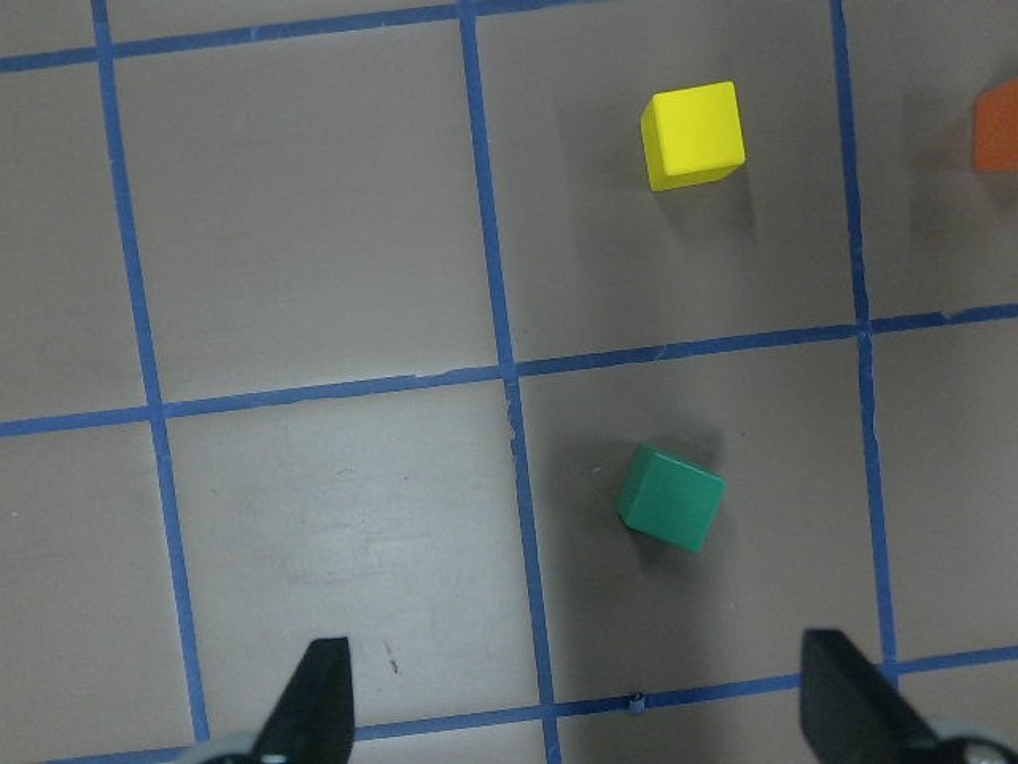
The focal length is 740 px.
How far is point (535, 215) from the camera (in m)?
0.487
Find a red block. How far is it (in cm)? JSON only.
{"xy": [991, 134], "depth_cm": 47.1}
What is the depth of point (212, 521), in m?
0.495
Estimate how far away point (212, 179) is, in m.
0.482
